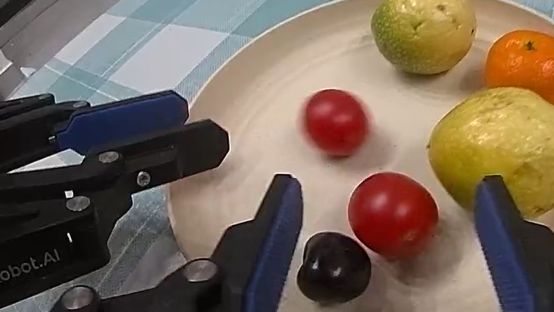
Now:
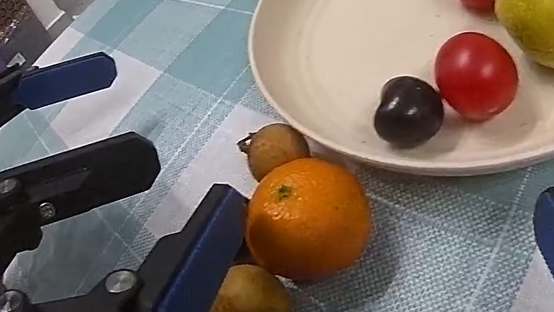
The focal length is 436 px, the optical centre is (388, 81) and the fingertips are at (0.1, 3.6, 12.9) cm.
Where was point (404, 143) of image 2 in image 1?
[328, 302]
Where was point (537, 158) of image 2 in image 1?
out of view
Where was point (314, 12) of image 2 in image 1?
[238, 133]
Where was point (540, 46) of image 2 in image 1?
[476, 205]
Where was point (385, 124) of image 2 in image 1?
[308, 283]
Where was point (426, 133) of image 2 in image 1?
[351, 291]
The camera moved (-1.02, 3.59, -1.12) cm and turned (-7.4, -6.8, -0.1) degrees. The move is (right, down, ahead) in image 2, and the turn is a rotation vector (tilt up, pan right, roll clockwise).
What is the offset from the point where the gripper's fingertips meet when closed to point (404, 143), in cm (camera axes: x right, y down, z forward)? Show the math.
Same point in image 1: (328, 302)
Lens distortion: too large to triangulate
Depth: about 15.2 cm
Right of the camera = (x - centre x) * depth / focal length = (404 - 388) * 15.2 / 436 = 0.6 cm
Down from the camera = (y - centre y) * depth / focal length = (143 - 81) * 15.2 / 436 = 2.2 cm
Offset = (right, down, depth) - fingertips = (0.6, 2.2, 15.2) - (0.1, 3.6, 12.9) = (0.5, -1.4, 2.3) cm
Would closing now pinch that exact spot? no
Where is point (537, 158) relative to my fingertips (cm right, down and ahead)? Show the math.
Same point in image 1: out of view, so can't triangulate
Depth: about 12.0 cm
Right of the camera: about 4.3 cm
Down from the camera: about 2.2 cm
Offset = (right, down, depth) - fingertips = (4.3, 2.2, 12.0) - (0.1, 3.6, 12.9) = (4.2, -1.4, -0.9) cm
Would closing now pinch that exact spot? maybe
